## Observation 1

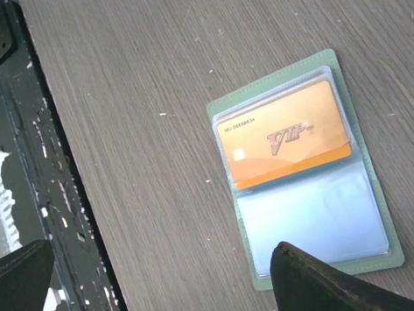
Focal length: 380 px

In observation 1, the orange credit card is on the right.
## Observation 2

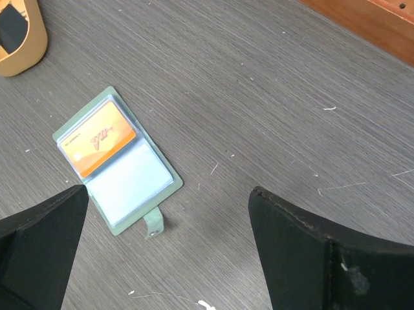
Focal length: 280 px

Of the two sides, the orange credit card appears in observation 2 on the left.
